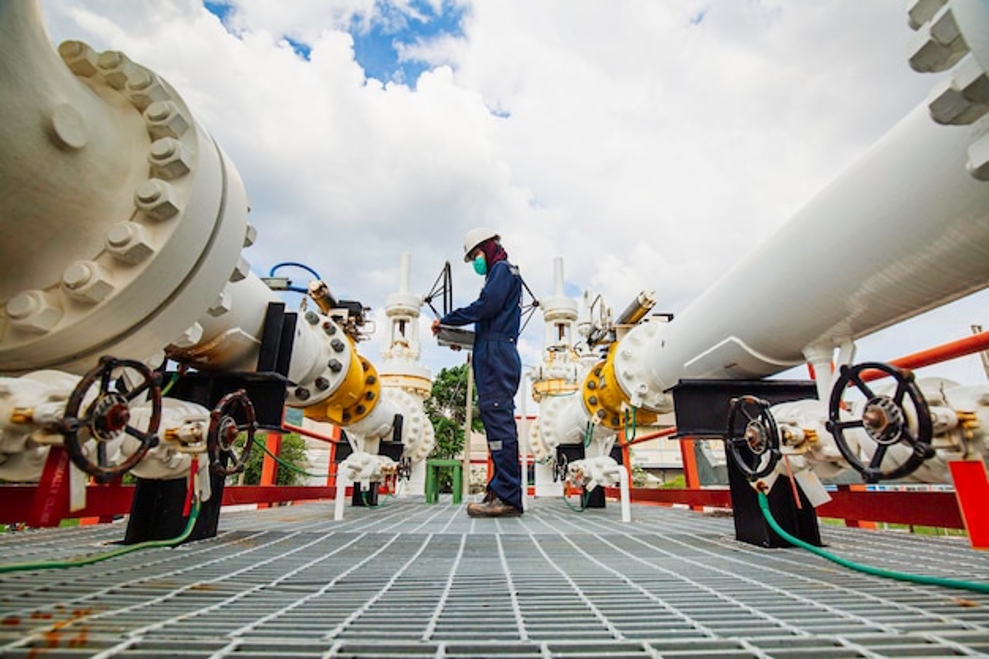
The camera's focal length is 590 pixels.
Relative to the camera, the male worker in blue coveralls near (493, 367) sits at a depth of 3.71 metres.
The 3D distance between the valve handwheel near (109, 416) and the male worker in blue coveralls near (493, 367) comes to 2.32 metres.
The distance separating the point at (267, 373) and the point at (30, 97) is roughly 1.35 metres.
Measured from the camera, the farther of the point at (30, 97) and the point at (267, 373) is the point at (267, 373).
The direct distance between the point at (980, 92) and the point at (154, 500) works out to 3.06 metres.
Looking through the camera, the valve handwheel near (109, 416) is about 1.65 metres away.
